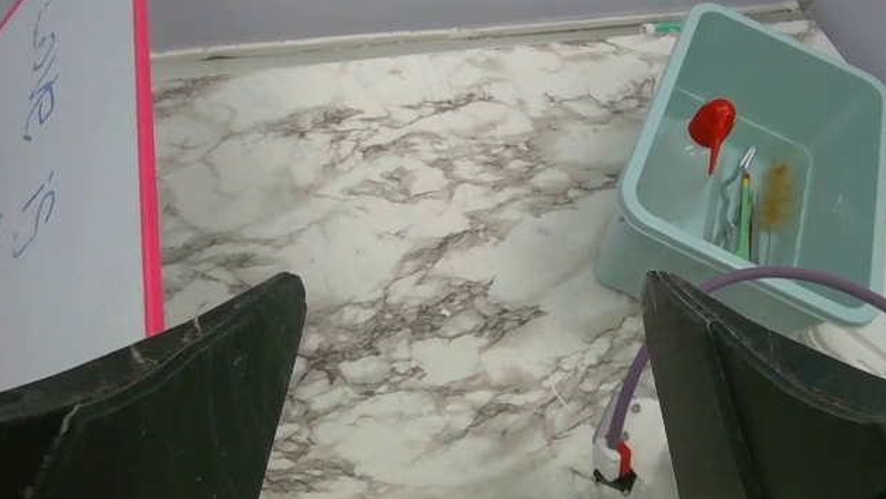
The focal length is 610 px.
### how far do I still have to push forward to be even with the pink-edged whiteboard at column 37, row 293
Tell me briefly.
Roughly 3.5 inches.

### How far away along the pointing direction is the red funnel at column 713, row 123 from the gripper fingertips? Tell me briefly.
Still 12.1 inches.

### Is the red funnel at column 713, row 123 further left than the gripper is? (yes/no)
no

### Relative to the TCP, is the pink-edged whiteboard at column 37, row 293 off to the right? (yes/no)
no

